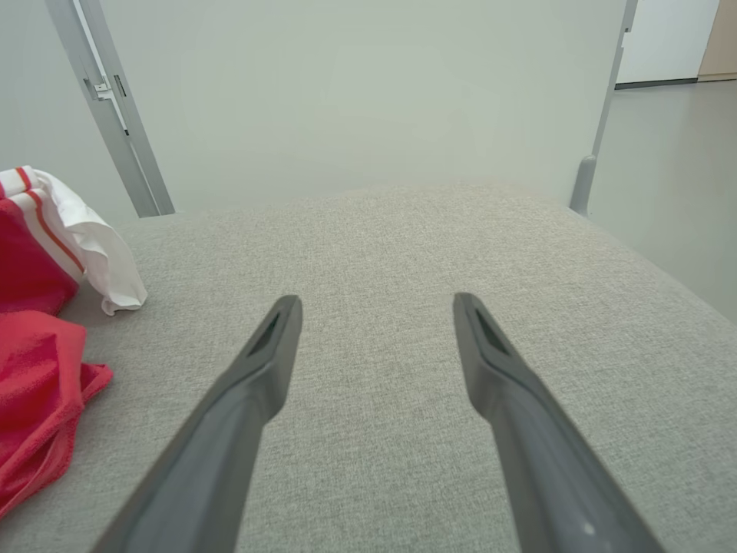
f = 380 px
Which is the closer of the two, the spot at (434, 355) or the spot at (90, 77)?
The spot at (434, 355) is in front.

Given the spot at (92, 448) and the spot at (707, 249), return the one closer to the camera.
Pretty sure it's the spot at (92, 448).

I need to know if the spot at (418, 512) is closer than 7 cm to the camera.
no

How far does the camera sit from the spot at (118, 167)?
Estimated at 71.4 cm.

